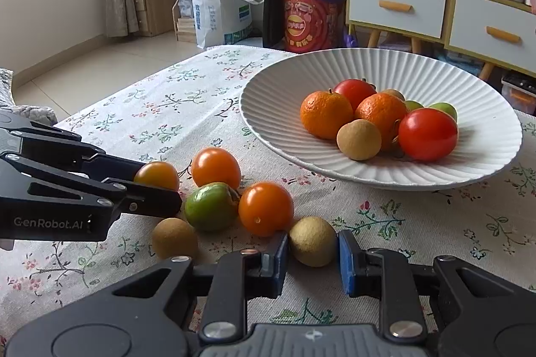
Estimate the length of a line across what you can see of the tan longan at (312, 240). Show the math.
Physical size ≈ 2.5 cm
Edge pixels: (312, 216), (312, 267)
Apparent size = 267 - 216 = 51 px
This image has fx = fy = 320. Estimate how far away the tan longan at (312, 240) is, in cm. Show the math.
Distance = focal length × physical size / apparent size = 320 × 2.5 / 51 = 15.7 cm
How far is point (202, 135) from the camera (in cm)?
25.5
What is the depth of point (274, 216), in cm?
15.6
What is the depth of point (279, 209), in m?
0.158
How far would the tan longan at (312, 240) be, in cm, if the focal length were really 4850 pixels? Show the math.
Distance = focal length × physical size / apparent size = 4850 × 2.5 / 51 = 237.7 cm
